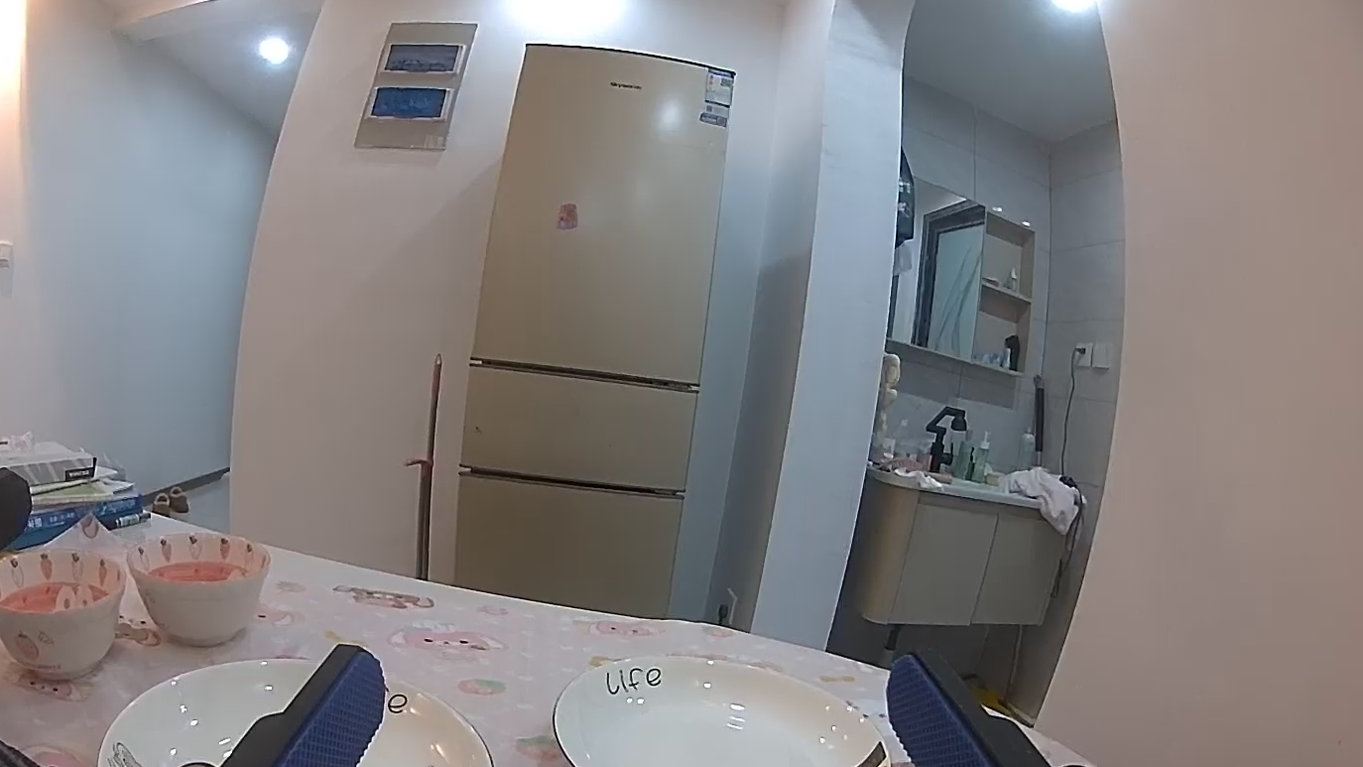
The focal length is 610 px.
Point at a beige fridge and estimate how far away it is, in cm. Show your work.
Pixel: (584, 375)
Edge pixels: (478, 314), (702, 342)
Apparent span = √((702 - 478)² + (342 - 314)²) = 226 px
Real span ≈ 51.3 cm
Depth = focal length · real span / apparent span = 610 · 51.3 / 226 = 138.5 cm
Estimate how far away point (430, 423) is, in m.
1.586
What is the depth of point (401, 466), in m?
1.805
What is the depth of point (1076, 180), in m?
1.752
